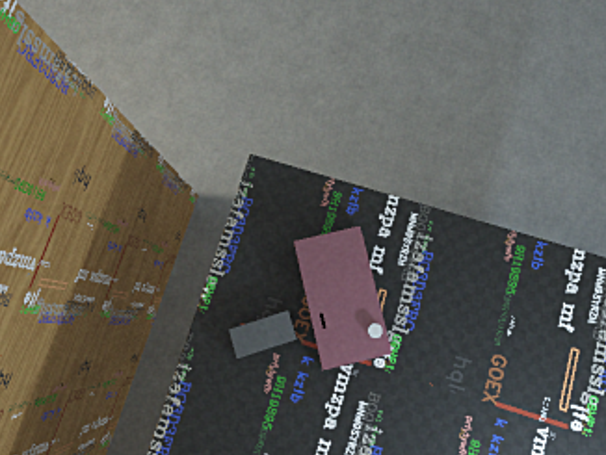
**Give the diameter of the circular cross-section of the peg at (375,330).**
about 2.3 cm

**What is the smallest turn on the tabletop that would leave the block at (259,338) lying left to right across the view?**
about 18°

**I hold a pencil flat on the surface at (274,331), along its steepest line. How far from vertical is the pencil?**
about 90°

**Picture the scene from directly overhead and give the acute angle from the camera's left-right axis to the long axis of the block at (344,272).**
about 77°

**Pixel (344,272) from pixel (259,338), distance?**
about 18.4 cm

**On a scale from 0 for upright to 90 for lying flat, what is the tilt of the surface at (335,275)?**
about 90°

